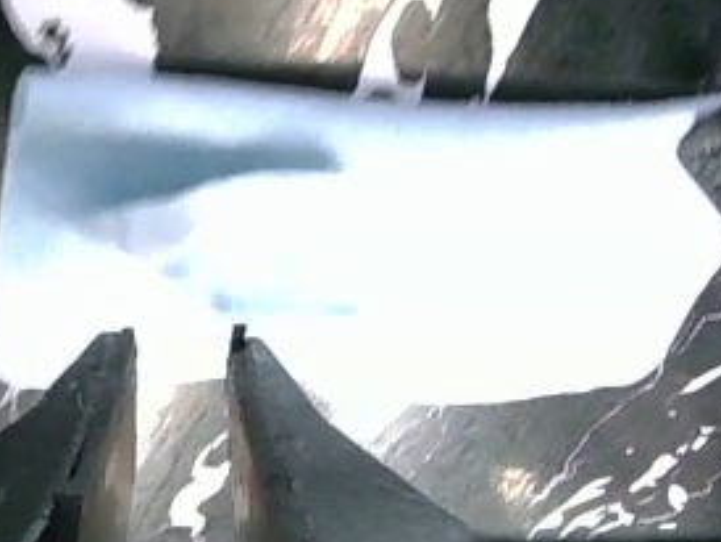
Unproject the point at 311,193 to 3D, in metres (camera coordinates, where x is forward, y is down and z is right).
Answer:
(0.156, -0.012, -0.008)

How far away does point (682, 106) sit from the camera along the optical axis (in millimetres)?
176

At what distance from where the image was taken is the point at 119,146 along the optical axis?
13.7 centimetres

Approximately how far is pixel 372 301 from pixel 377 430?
4.7 cm

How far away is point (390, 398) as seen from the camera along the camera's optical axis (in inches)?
8.13

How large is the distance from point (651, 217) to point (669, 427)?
0.086 m

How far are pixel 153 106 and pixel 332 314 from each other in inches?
2.16

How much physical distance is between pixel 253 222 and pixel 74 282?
2.9 centimetres

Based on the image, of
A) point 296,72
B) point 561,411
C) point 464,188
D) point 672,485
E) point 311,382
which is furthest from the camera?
point 672,485

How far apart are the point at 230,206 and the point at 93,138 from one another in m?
0.024

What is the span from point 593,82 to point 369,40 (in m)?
0.041

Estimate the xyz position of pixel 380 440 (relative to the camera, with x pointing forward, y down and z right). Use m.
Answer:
(0.220, 0.035, 0.003)

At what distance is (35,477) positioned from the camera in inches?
3.45

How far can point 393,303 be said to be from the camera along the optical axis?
0.180 meters

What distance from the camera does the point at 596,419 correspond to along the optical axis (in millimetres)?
245

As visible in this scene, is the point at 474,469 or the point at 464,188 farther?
the point at 474,469

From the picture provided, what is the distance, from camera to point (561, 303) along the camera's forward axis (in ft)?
0.653

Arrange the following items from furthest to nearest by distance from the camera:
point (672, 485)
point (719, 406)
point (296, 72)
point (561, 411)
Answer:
point (672, 485) → point (719, 406) → point (561, 411) → point (296, 72)

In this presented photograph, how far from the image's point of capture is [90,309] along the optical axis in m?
0.157

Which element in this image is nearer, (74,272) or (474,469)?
(74,272)

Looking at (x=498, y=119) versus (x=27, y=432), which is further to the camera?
(x=498, y=119)

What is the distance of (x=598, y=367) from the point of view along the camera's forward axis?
0.223 metres

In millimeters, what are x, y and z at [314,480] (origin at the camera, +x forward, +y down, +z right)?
(92, 18, -4)
